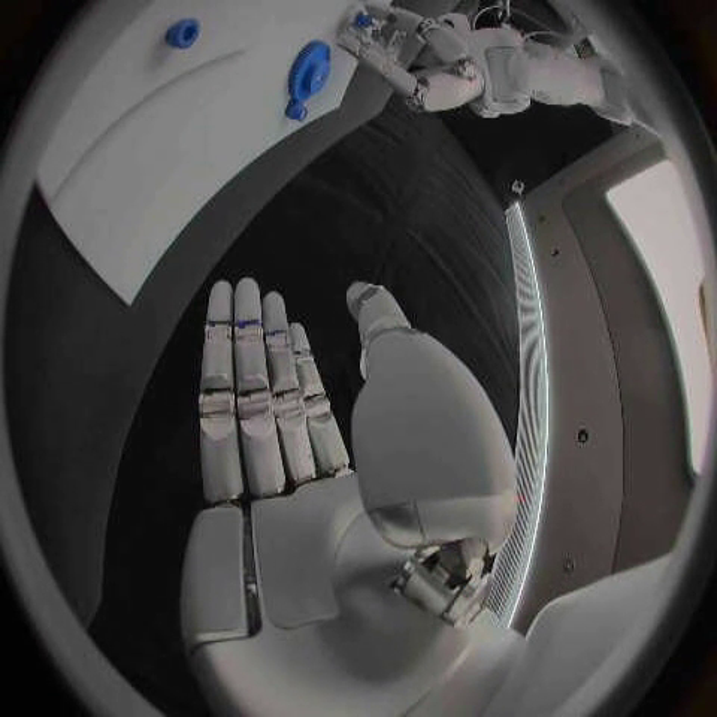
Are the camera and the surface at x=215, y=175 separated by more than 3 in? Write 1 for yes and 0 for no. 1
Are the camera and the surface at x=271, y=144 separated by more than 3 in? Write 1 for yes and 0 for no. 1
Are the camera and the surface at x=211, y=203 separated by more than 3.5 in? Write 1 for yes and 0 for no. 1
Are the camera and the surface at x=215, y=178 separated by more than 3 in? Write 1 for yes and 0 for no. 1
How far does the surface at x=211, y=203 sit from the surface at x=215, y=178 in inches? 1.0 in
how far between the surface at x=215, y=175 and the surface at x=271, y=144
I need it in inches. 3.5 in
